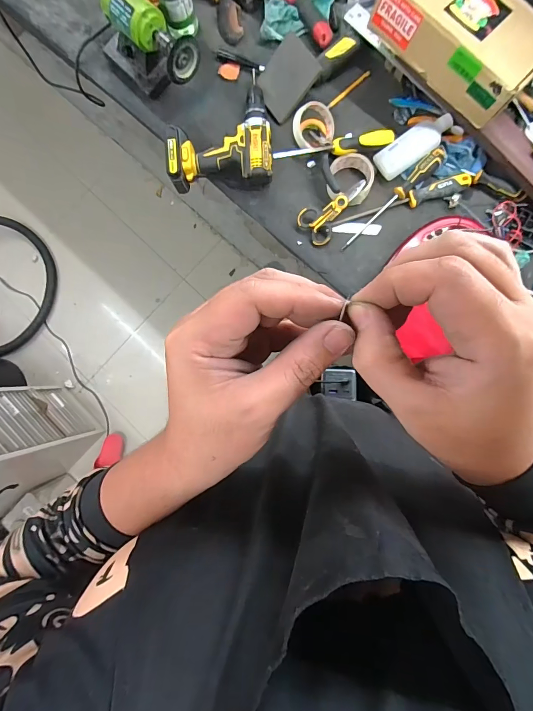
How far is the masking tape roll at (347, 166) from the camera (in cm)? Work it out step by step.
Edges: (351, 153), (351, 206)
Real size parallel to the image plane ≈ 10.4 cm
Size in pixels = 206 - 153 = 53 px
Focal length ≈ 360 px
Depth = focal length * real size / size in pixels = 360 * 10.4 / 53 = 70.6 cm
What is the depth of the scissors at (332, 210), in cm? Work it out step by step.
Edges: (363, 179), (317, 246)
Real size parallel to the image plane ≈ 16.0 cm
Size in pixels = sqrt((363 - 317)^2 + (246 - 179)^2) = 81 px
Depth = focal length * real size / size in pixels = 360 * 16.0 / 81 = 71.1 cm
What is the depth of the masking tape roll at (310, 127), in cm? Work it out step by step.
Edges: (313, 101), (313, 148)
Real size parallel to the image plane ≈ 9.4 cm
Size in pixels = 148 - 101 = 47 px
Depth = focal length * real size / size in pixels = 360 * 9.4 / 47 = 72.0 cm
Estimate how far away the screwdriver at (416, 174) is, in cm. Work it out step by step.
Edges: (342, 247), (445, 153)
Real size parallel to the image plane ≈ 27.2 cm
Size in pixels = sqrt((445 - 342)^2 + (247 - 153)^2) = 139 px
Depth = focal length * real size / size in pixels = 360 * 27.2 / 139 = 70.4 cm
